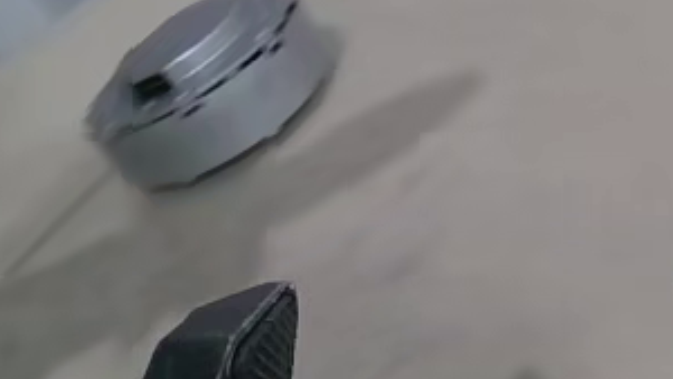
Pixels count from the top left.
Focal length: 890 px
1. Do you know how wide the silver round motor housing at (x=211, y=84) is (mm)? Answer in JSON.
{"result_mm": 91}
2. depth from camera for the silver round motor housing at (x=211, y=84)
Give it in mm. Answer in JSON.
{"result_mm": 301}
